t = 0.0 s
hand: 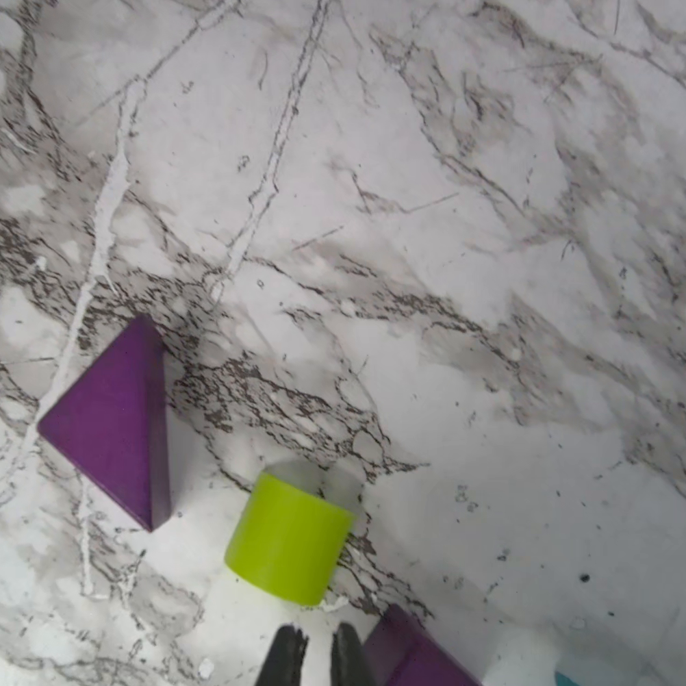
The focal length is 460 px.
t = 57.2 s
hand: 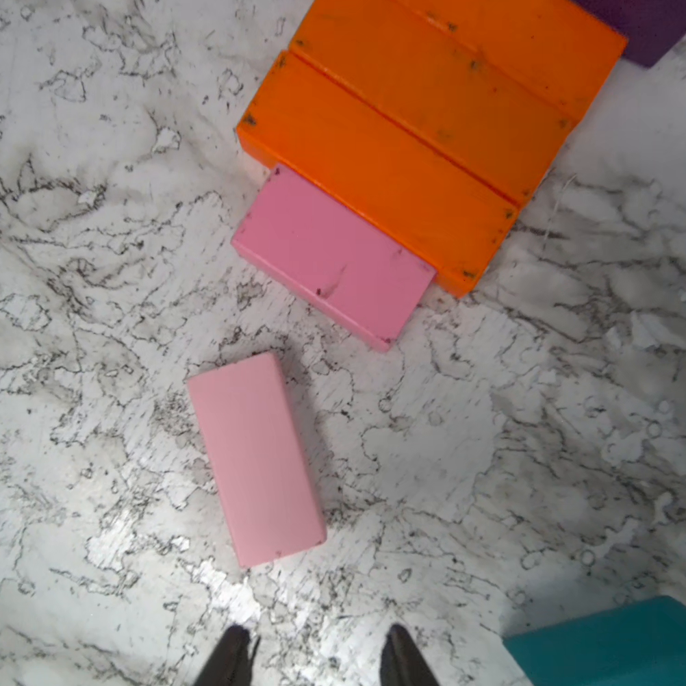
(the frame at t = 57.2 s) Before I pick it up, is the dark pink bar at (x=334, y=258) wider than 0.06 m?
no

